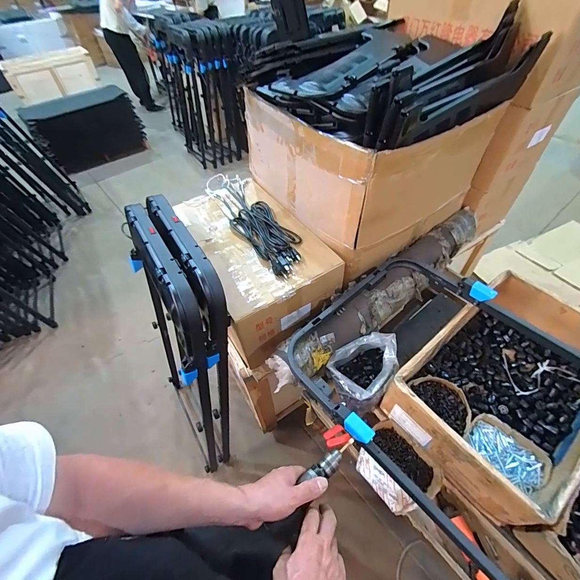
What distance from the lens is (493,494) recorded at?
1.963 ft

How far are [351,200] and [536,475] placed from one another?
0.725 meters

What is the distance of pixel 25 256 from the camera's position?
2052 mm

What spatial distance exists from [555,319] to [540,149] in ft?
1.999

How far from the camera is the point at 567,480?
1.823 ft

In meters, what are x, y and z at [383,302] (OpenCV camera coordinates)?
(0.258, 0.036, 0.836)

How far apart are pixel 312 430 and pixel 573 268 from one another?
1.840m

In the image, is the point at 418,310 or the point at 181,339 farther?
the point at 418,310

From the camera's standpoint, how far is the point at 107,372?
5.451 feet

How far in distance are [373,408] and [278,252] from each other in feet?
1.652

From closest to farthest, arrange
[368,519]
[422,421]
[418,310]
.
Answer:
[422,421] → [418,310] → [368,519]

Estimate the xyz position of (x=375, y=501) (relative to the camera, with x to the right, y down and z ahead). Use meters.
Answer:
(0.358, 0.882, 1.261)

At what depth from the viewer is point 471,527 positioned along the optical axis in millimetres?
692

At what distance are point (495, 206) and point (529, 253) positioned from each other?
113.1 cm

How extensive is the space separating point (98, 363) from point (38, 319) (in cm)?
49.1

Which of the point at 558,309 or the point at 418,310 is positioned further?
the point at 418,310

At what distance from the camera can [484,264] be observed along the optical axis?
1906 millimetres

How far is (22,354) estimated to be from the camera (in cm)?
174.3

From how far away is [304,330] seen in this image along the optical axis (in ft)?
2.398

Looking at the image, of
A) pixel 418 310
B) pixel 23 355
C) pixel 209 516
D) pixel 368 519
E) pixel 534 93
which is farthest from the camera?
pixel 23 355

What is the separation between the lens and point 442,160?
75.2 centimetres

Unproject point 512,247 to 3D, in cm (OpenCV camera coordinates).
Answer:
(148.9, -28.1, 202.2)

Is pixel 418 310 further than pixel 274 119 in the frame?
Yes
